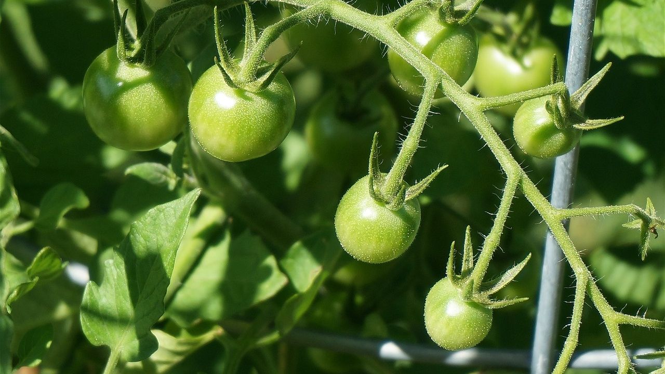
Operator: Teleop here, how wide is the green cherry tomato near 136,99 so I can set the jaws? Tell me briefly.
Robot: It's about 0.022 metres across.
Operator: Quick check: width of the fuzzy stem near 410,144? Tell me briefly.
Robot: I'd say 0.003 metres.
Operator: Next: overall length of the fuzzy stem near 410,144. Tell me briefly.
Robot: Roughly 0.025 metres at its longest.
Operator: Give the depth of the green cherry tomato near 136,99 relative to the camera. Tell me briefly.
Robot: I'd say 0.239 metres.
